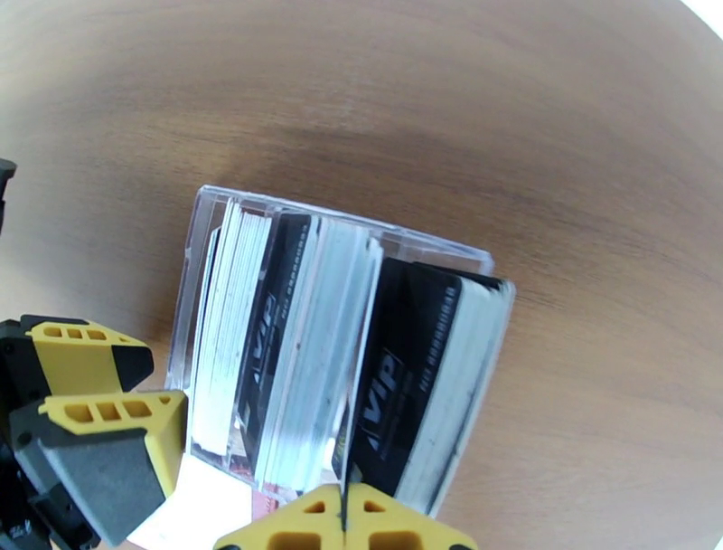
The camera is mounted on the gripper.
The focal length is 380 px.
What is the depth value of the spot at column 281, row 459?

Roughly 11.5cm

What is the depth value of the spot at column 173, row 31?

Roughly 15.7cm

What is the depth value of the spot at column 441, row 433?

Roughly 10.0cm

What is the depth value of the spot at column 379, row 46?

Roughly 15.5cm

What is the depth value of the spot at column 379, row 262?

Roughly 10.6cm

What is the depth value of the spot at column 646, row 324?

Roughly 16.4cm

